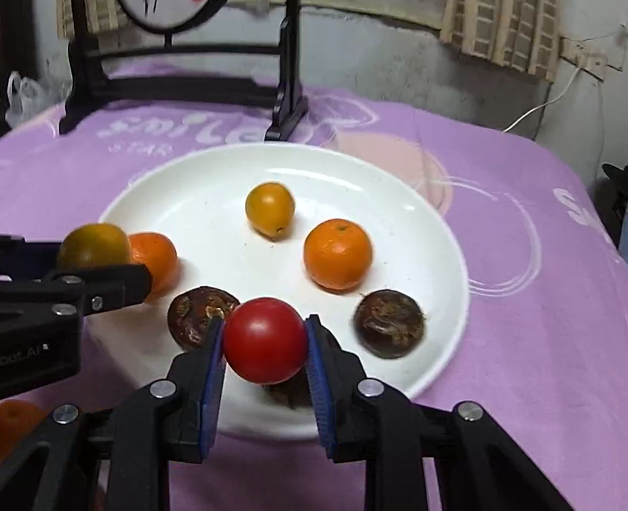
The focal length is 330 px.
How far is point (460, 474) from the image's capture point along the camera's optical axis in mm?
56

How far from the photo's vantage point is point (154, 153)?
1.042 ft

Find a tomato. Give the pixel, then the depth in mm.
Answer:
(266, 340), 99 mm

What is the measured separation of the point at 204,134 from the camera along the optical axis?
0.356 metres

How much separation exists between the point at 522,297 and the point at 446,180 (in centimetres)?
14.8

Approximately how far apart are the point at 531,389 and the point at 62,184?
448mm

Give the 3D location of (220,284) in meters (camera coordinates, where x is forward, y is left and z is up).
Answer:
(0.212, 0.061, -0.019)

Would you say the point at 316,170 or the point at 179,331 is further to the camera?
the point at 316,170

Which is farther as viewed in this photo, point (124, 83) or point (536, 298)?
point (124, 83)

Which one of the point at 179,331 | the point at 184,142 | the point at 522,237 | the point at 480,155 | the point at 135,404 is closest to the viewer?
the point at 135,404

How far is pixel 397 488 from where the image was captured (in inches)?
1.90

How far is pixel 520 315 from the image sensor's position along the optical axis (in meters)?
0.211

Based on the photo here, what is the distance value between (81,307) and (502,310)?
24.8cm

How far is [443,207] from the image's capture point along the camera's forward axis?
0.960 ft

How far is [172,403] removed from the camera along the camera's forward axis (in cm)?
6.8

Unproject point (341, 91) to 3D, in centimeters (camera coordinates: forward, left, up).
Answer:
(48.4, -5.1, 25.7)

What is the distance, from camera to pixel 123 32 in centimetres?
86.0

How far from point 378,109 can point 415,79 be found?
56.3 cm
